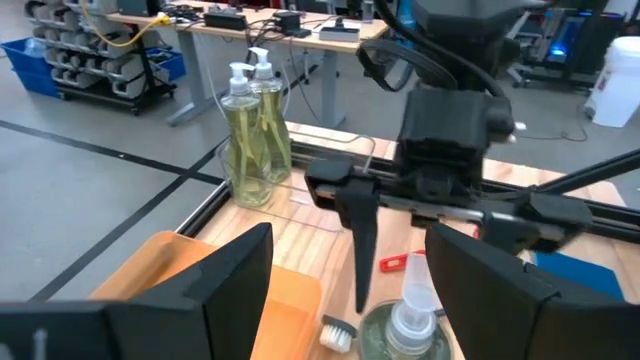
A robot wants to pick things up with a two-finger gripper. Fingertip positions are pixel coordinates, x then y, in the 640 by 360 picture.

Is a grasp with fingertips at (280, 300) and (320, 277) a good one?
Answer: Yes

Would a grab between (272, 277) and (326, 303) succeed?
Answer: Yes

